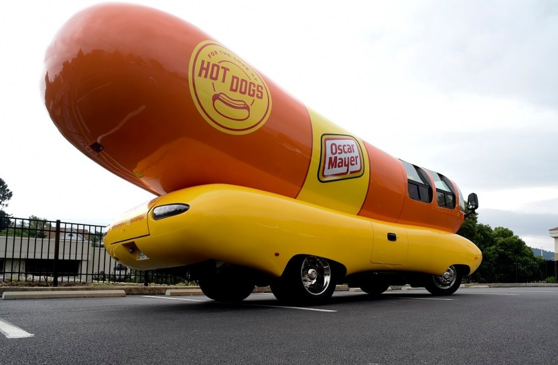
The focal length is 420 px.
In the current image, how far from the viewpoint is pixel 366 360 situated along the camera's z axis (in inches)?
93.2

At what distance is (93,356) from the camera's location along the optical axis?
2340 mm

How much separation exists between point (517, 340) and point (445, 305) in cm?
274

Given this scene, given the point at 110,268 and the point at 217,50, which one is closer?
the point at 217,50

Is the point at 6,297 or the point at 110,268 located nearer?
the point at 6,297

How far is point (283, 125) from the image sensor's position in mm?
5242

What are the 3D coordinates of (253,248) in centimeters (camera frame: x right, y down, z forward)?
(-27, 72, 458)

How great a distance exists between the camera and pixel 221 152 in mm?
4773

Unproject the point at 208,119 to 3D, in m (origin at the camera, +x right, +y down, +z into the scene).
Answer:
(-0.76, -0.68, 4.58)

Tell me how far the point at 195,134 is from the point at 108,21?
139 centimetres

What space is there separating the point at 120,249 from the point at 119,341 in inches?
105

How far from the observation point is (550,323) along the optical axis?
391cm

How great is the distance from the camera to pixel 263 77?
17.5 feet

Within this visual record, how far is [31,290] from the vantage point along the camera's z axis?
7.87 metres

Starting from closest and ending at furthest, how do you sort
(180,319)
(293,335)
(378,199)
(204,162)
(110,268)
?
1. (293,335)
2. (180,319)
3. (204,162)
4. (378,199)
5. (110,268)

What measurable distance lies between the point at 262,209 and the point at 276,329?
5.42 feet

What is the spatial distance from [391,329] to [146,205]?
3144mm

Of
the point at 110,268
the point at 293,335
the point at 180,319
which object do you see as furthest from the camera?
the point at 110,268

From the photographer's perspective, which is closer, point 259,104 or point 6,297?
point 259,104

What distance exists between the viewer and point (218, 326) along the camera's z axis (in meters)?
3.48

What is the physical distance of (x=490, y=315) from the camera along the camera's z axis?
4.49 metres

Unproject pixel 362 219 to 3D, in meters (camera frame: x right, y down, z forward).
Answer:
(1.22, 0.55, 6.20)

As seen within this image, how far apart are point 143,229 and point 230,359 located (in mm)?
2757
